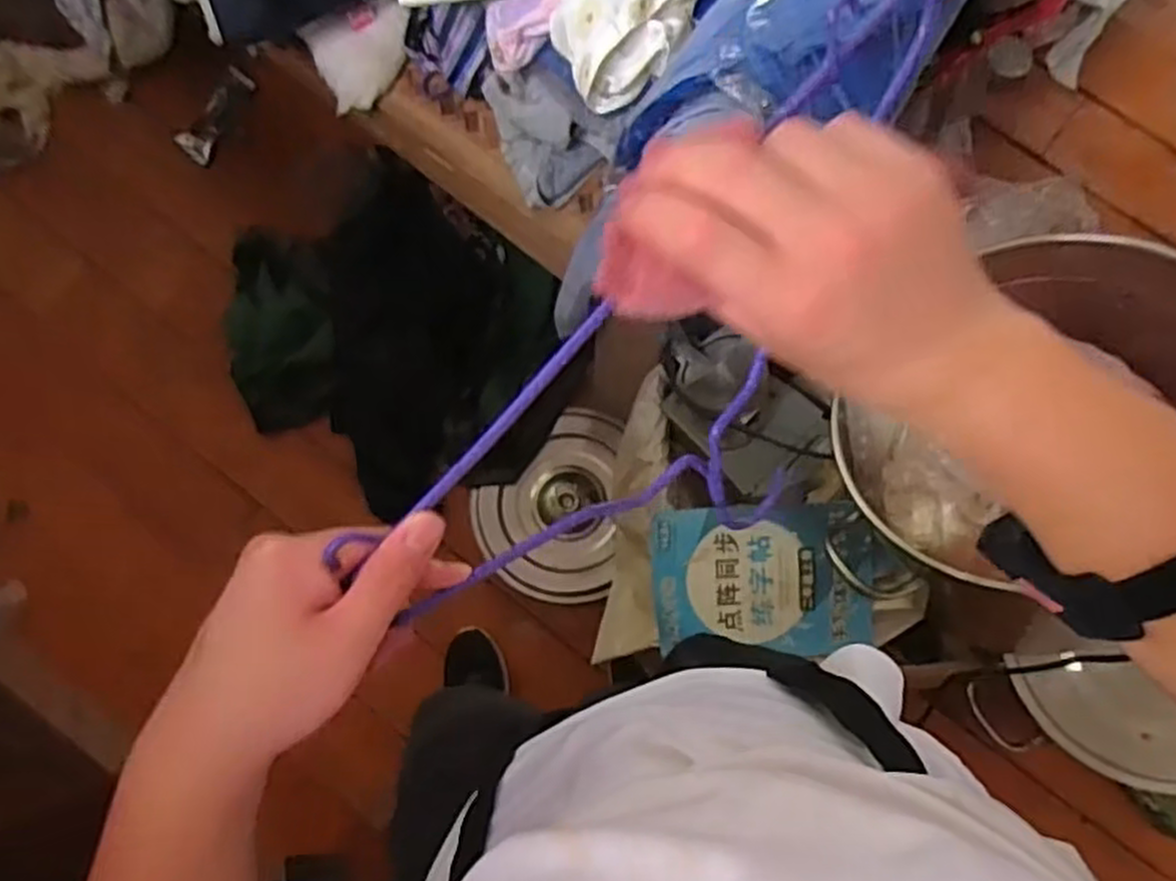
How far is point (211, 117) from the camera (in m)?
1.615
